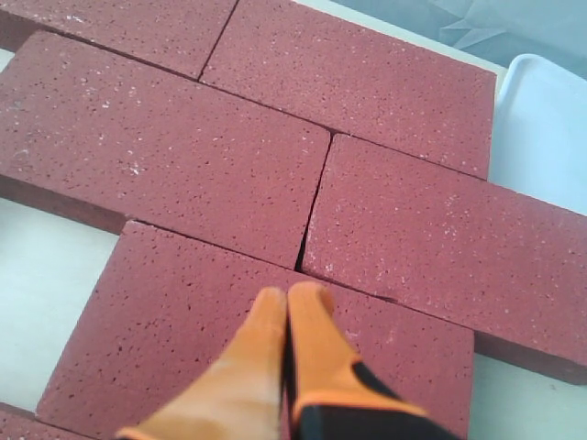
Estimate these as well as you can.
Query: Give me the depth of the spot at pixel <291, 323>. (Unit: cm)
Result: Estimated at 9.7 centimeters.
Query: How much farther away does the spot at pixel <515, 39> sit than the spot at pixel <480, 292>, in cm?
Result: Around 18.4 centimeters deeper.
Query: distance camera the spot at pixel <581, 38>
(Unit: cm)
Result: About 46.6 centimeters.
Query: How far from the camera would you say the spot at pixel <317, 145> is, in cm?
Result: Estimated at 33.8 centimeters.
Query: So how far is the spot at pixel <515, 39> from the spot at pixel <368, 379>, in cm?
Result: Close to 51.7 centimeters.
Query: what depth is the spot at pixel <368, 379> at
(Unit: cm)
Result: 7.6 centimeters.
